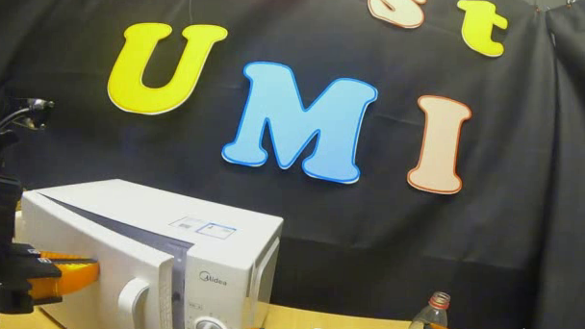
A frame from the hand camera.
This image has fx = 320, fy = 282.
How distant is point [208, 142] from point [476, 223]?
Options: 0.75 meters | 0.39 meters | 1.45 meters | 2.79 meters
0.75 meters
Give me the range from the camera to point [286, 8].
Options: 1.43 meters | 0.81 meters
0.81 meters
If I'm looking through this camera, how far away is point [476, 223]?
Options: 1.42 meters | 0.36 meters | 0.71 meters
0.71 meters
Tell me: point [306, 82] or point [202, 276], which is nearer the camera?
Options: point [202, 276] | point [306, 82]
point [202, 276]
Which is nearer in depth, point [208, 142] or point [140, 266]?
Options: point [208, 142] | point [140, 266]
point [140, 266]
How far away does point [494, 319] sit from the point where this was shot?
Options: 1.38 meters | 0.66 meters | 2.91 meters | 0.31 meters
0.66 meters
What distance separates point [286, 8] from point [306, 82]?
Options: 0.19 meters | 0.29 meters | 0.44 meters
0.29 meters
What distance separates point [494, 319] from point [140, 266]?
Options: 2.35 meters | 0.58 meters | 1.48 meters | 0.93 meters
0.93 meters
